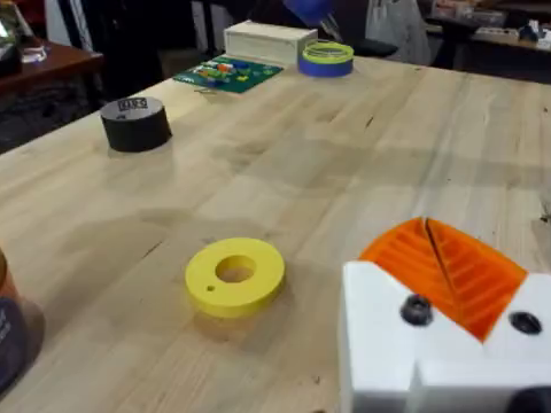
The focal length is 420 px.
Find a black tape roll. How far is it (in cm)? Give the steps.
Position in the image: (134, 115)
Endpoints: (106, 133), (165, 116)
Size in pixels = √((165 - 106)² + (133 - 116)²) = 61 px
Actual size ≈ 8.3 cm
Distance = focal length · actual size / size in pixels = 420 · 8.3 / 61 = 57.1 cm
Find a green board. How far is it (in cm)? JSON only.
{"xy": [247, 73], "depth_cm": 86.3}
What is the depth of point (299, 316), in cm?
36.2
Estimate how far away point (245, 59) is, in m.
0.957
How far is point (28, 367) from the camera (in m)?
0.317
